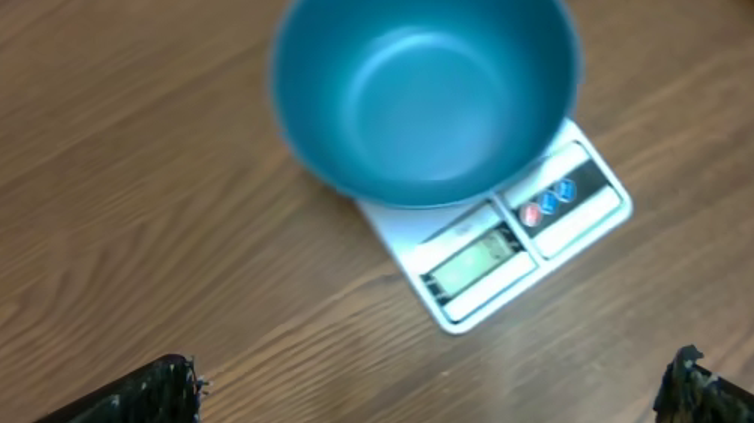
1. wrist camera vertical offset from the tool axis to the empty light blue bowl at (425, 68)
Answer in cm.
up: 1.3
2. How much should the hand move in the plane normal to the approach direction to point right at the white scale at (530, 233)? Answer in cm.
right: 6.4; down: 8.2
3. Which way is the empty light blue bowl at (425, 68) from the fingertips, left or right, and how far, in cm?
left: 0.6
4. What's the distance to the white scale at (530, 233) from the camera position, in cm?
32.1
